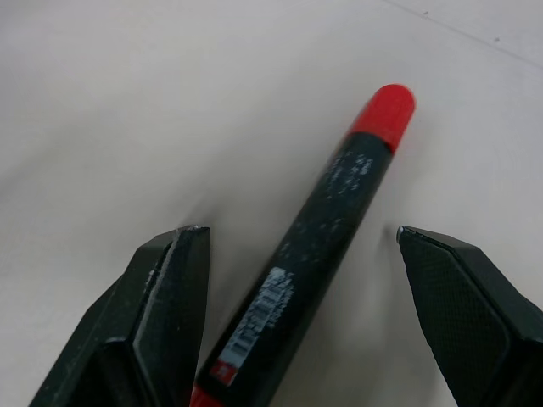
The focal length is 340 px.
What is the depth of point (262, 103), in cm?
13.0
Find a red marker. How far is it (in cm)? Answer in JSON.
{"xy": [242, 372], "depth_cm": 7.2}
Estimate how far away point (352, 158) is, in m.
0.10
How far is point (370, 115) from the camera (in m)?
0.12
